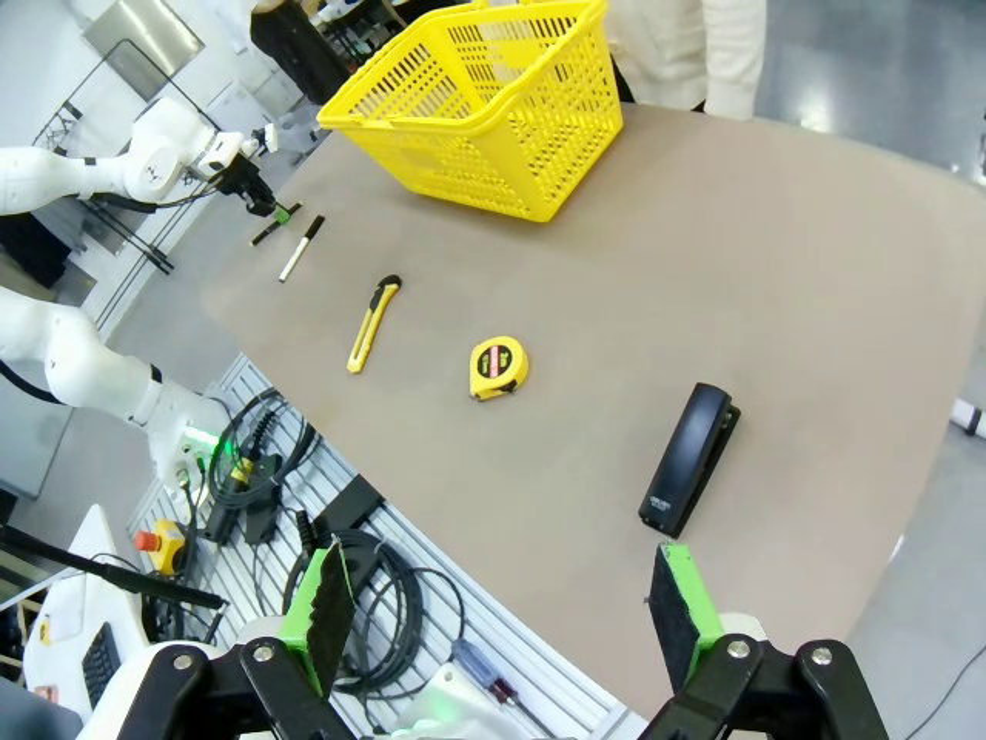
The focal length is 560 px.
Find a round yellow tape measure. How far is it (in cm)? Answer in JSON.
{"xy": [498, 363], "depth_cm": 54.9}
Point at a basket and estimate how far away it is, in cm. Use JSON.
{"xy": [490, 124], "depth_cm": 47.9}
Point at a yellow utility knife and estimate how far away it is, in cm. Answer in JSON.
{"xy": [389, 285], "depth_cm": 70.9}
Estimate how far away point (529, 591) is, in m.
0.444
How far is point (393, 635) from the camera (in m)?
0.633
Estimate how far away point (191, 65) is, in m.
3.304
